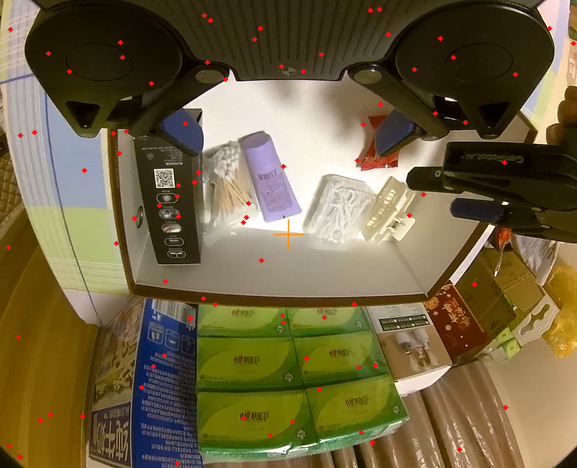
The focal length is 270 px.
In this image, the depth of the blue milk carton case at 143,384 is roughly 9.3 inches.
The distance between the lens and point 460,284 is 41.7 inches.
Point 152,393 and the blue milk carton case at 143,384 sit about 0.6 inches from each other.
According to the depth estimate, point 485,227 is 9.3 inches from the camera.
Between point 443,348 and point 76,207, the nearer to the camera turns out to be point 76,207.
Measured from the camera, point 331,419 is 10.1 inches away.
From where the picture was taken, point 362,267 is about 12.6 inches away.
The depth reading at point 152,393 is 9.3 inches.
